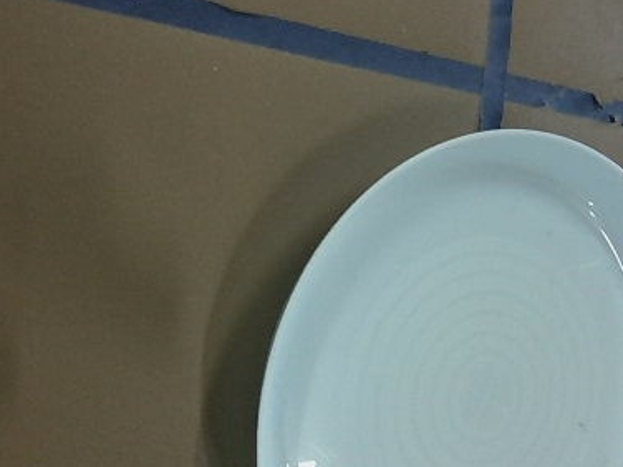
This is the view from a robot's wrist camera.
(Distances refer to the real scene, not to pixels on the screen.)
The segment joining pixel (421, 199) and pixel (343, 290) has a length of 0.039 meters.
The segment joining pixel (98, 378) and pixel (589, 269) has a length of 0.179 meters.
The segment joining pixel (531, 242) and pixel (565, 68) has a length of 0.067 meters.
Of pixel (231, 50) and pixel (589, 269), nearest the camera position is pixel (231, 50).
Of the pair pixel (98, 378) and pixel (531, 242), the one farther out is pixel (531, 242).
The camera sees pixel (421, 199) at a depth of 0.245 meters.
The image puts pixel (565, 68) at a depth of 0.282 meters.
